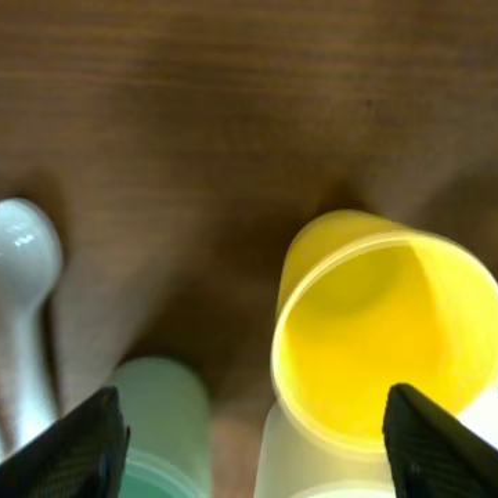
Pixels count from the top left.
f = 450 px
Prompt: What lateral offset do the fingertips have to make up to be aligned with the pale utensil at x=20, y=248? Use centimetres.
Response: Centering the tool tip on the pale utensil at x=20, y=248 calls for a sideways translation of 11.7 cm to the left.

Prompt: Distance of the pale green cup at x=165, y=400 from the gripper fingertips? Use centimetres.
Response: The straight-line distance between the gripper tips and the pale green cup at x=165, y=400 is 11.7 cm.

Prompt: How far forward is the yellow cup at x=394, y=316, measured from the fingertips along where the gripper points? Use centimetres.
Response: Projected onto the approach axis, the distance from the fingertips to the yellow cup at x=394, y=316 comes to 9.5 cm.

Prompt: By how much should the gripper move forward to bring its tips level with the pale utensil at x=20, y=248? Use centimetres.
Response: The forward offset of the pale utensil at x=20, y=248 from the gripper's fingertips along the tool axis is 12.4 cm.

Prompt: Which way should I jog the tool to line it up with the yellow cup at x=394, y=316, left or right?
Response: To line up with the yellow cup at x=394, y=316, the gripper must shift right.

